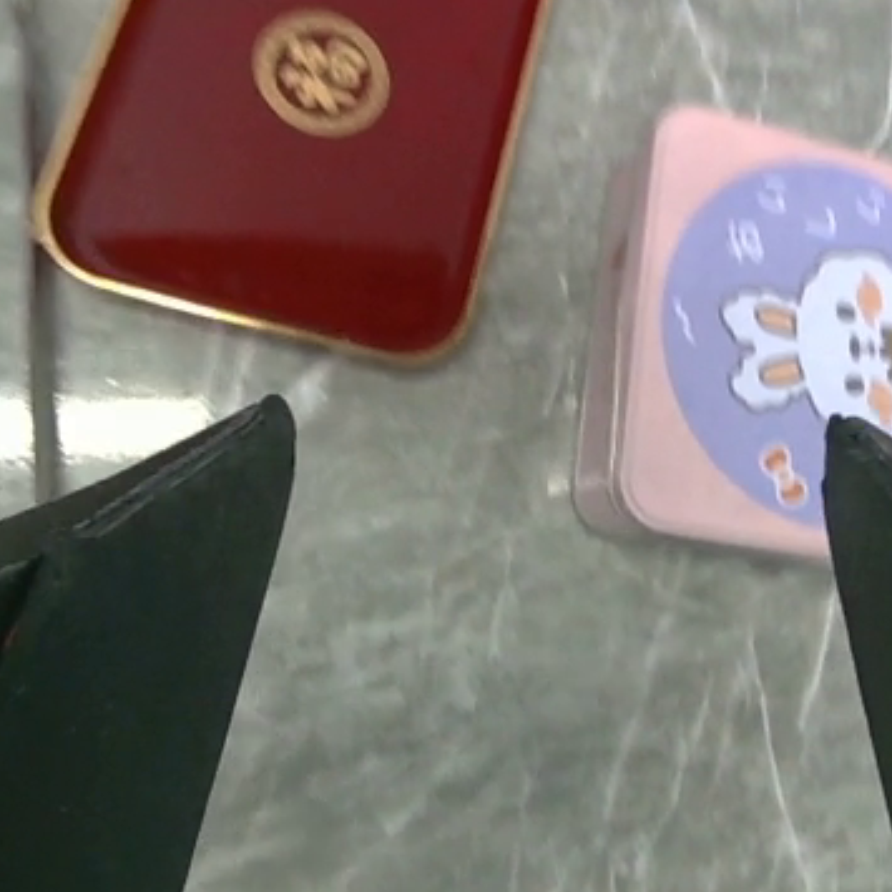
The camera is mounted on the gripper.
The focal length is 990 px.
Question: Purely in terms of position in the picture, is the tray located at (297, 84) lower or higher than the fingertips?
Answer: higher

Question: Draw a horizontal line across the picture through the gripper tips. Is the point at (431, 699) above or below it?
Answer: below

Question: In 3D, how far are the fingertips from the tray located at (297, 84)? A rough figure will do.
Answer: 13 inches

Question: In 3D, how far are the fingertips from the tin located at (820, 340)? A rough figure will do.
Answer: 11 inches

